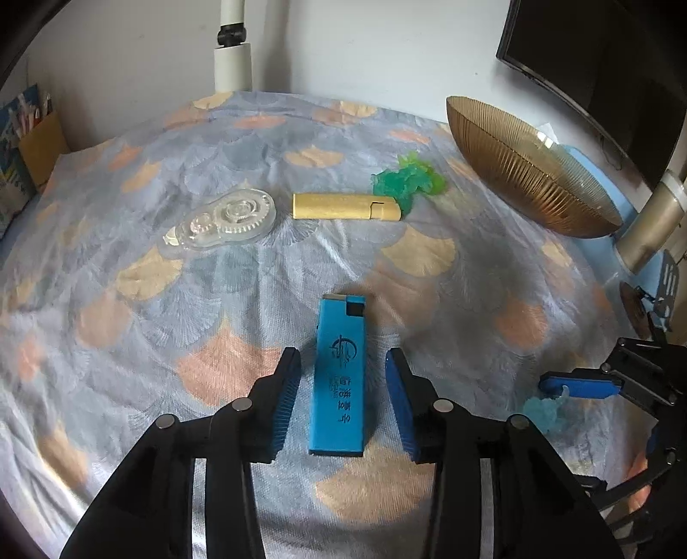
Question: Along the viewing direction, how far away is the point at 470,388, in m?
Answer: 0.126 m.

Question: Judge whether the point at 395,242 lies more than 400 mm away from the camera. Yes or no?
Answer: No.

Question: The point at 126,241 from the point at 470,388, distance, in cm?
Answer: Roughly 26.0 cm in a straight line.

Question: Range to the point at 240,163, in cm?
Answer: It's 21.1 cm away.

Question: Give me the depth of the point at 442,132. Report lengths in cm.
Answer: The point at 442,132 sits about 32.6 cm away.

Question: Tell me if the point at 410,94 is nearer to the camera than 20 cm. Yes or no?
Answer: No.

